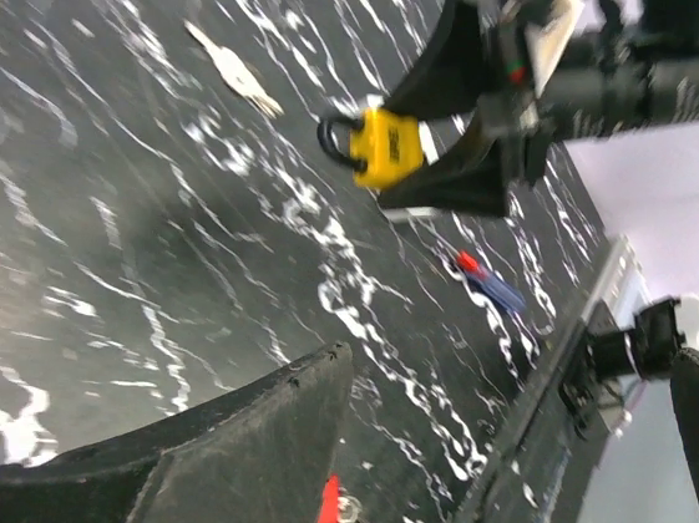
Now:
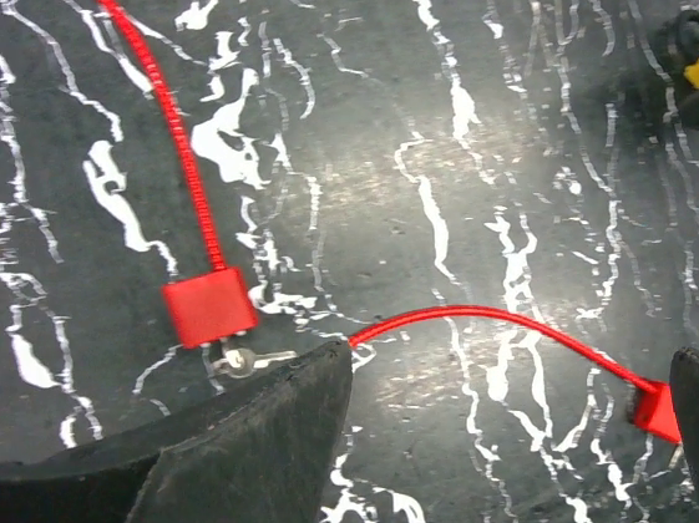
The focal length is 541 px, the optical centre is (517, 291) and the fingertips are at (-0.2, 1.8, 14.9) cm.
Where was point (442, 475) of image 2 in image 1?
out of view
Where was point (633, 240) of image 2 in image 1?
[193, 341]
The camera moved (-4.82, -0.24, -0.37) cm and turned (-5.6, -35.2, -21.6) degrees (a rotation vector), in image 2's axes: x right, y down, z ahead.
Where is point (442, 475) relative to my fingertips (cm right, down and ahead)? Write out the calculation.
Same point in image 1: out of view, so can't triangulate
Depth: about 31.8 cm
Right of the camera = (x - centre x) * depth / focal length = (442 - 517) * 31.8 / 541 = -4.4 cm
Down from the camera = (y - centre y) * depth / focal length = (475 - 291) * 31.8 / 541 = 10.8 cm
Offset = (right, down, depth) - fingertips = (-4.4, 10.8, 31.8) - (-0.2, 1.8, 14.9) = (-4.2, 9.0, 16.9) cm
If I closed now, would that point be between the fingertips? no
